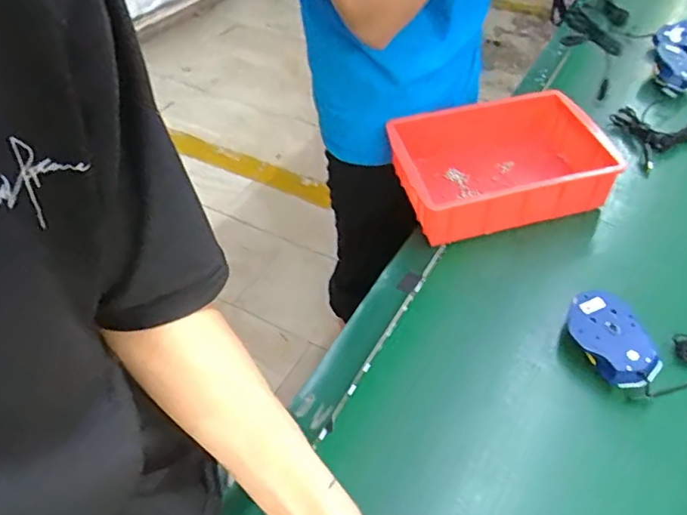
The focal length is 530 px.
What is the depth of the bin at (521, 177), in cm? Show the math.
Opposite edges: (402, 187), (609, 140)
Real size ~ 31.9 cm
Size in pixels = sqrt((609 - 402)**2 + (187 - 140)**2) = 212 px
Depth = focal length * real size / size in pixels = 530 * 31.9 / 212 = 79.8 cm
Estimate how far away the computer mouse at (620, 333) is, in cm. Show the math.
Opposite edges: (577, 294), (647, 385)
Real size ~ 13.2 cm
Size in pixels = sqrt((647 - 577)**2 + (385 - 294)**2) = 115 px
Depth = focal length * real size / size in pixels = 530 * 13.2 / 115 = 60.8 cm
